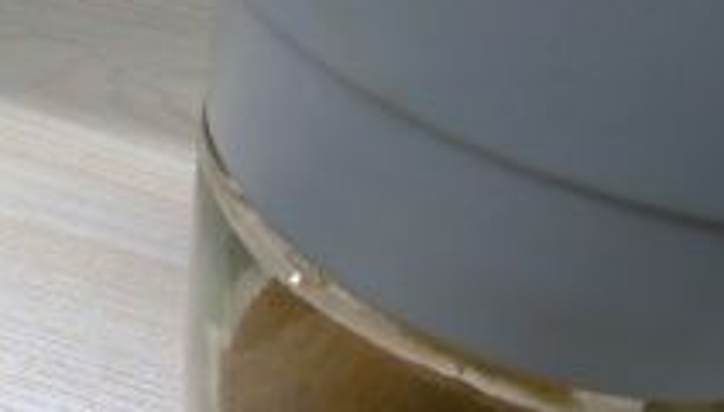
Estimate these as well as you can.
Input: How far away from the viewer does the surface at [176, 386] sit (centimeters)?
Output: It's 15.0 cm away.
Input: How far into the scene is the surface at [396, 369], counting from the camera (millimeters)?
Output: It's roughly 68 mm from the lens.
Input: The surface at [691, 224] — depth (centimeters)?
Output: I'd say 5.3 cm.
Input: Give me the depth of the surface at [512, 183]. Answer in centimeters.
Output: About 5.5 cm.
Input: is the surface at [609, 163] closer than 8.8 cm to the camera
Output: Yes
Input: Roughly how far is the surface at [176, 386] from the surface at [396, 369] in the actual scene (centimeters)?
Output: roughly 9.5 cm
